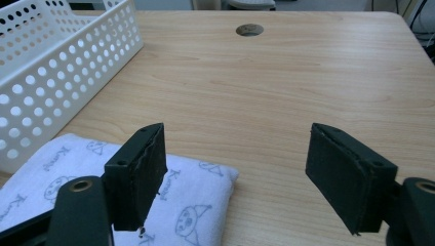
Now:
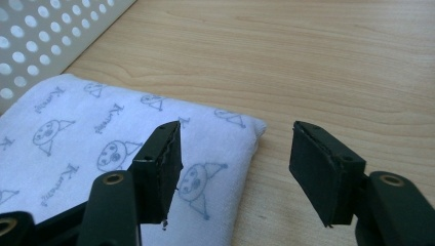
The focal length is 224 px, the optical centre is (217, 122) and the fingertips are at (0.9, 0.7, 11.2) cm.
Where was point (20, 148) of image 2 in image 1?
[32, 203]
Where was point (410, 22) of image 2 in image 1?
[337, 86]
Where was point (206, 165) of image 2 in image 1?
[195, 207]
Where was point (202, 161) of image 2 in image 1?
[192, 204]
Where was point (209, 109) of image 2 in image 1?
[195, 162]
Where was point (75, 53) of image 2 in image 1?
[72, 114]
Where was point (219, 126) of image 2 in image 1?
[203, 176]
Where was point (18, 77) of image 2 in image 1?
[24, 138]
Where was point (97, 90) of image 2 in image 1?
[99, 148]
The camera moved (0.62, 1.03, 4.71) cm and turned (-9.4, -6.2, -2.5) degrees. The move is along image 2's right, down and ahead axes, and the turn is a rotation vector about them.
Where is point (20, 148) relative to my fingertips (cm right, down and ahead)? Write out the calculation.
Match in image 1: (32, 203)
Lens distortion: small
Without the rotation = (32, 203) rotated by (9.4, 6.2, 2.5) degrees = (73, 152)
Parallax in x = 73 - 20 = 53 px
Pixels from centre = 73 - 217 = -144 px
Depth = (focal length * move right - pixels from centre * move ahead) / parallax = (224 * 0.62 - (-144) * 4.71) / 53 = (138.88 - (-678.24)) / 53 = 817.12 / 53 = 15.4 cm
Right of the camera: about -13.7 cm
Down from the camera: about 1.8 cm
From the fingertips = (right, down, depth) - fingertips = (-13.7, 1.8, 15.4) - (0.9, 0.7, 11.2) = (-14.6, 1.1, 4.2) cm
If I closed now, would that point be between the fingertips? no
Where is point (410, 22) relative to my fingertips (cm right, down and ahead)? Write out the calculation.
Match in image 1: (337, 86)
Lens distortion: small
Without the rotation = (337, 86) rotated by (9.4, 6.2, 2.5) degrees = (379, 49)
Parallax in x = 379 - 410 = -31 px
Pixels from centre = 379 - 217 = 162 px
Depth = (focal length * move right - pixels from centre * move ahead) / parallax = (224 * 0.62 - 162 * 4.71) / (-31) = (138.88 - 763.02) / (-31) = -624.14 / (-31) = 20.1 cm
Right of the camera: about 17.6 cm
Down from the camera: about -9.1 cm
From the fingertips = (right, down, depth) - fingertips = (17.6, -9.1, 20.1) - (0.9, 0.7, 11.2) = (16.7, -9.8, 8.9) cm
If I closed now, would that point be between the fingertips? no
